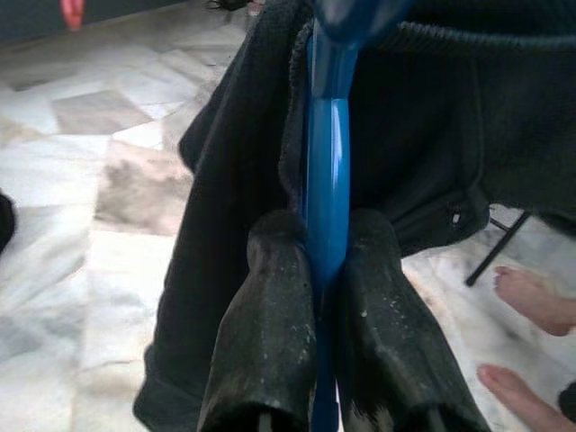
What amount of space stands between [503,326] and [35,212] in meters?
1.29

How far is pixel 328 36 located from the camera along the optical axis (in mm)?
67

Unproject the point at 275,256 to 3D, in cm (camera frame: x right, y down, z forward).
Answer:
(-0.3, 0.8, 7.4)

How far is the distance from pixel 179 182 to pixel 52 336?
51.3 centimetres

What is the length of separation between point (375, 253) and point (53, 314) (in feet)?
2.99

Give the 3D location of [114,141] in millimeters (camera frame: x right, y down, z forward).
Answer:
(-558, -248, 1146)

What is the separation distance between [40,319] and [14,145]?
603 mm

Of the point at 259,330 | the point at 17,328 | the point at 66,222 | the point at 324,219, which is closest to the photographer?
the point at 259,330

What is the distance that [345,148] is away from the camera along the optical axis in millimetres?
79

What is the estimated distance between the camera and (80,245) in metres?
0.90

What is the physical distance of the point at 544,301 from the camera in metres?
0.85

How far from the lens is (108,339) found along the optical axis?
770 millimetres

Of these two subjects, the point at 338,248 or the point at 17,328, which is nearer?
the point at 338,248

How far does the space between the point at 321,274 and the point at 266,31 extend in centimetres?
7.6

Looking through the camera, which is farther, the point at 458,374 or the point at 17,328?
the point at 17,328

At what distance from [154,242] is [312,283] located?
93.3 cm

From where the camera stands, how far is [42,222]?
0.92 metres

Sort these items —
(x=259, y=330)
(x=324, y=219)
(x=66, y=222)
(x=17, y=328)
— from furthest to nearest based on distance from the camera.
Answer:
(x=66, y=222), (x=17, y=328), (x=324, y=219), (x=259, y=330)

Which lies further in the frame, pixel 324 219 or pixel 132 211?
pixel 132 211

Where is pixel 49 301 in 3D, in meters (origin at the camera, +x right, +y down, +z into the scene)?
(-0.539, 0.185, 0.802)

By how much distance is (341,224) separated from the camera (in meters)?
0.08

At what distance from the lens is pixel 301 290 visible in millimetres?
65

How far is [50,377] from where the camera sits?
2.319 ft
